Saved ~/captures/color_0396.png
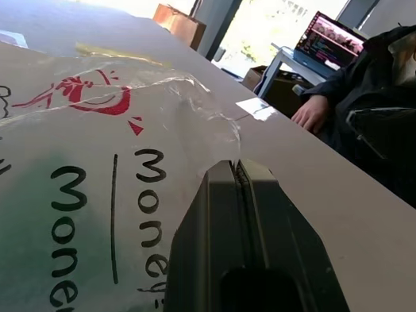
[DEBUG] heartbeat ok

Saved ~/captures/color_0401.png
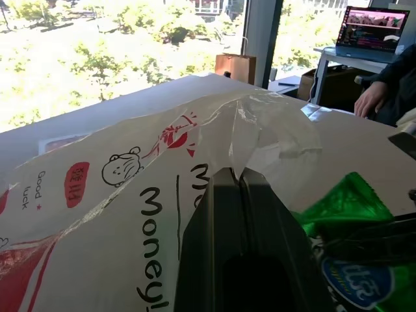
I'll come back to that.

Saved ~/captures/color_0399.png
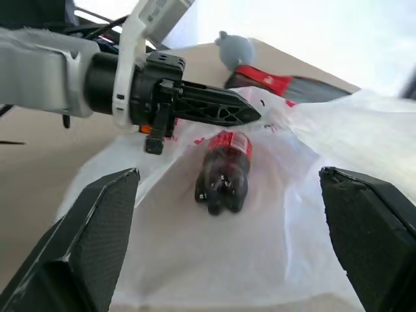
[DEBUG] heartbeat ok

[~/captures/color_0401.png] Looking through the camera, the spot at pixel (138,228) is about 10cm away.
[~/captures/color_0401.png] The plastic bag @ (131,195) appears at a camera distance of 10cm.
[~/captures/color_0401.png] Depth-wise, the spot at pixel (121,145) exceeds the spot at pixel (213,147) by 4cm.
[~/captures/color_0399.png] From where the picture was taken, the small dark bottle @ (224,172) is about 27cm away.
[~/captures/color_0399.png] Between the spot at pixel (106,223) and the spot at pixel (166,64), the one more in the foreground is the spot at pixel (106,223).
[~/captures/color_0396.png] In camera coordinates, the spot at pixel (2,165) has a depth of 9cm.
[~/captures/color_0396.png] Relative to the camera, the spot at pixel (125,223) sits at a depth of 9cm.
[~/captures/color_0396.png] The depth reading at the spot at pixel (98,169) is 9cm.
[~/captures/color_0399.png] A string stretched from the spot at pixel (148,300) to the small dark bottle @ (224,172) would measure 13cm.
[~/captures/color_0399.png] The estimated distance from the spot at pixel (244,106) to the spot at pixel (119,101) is 10cm.
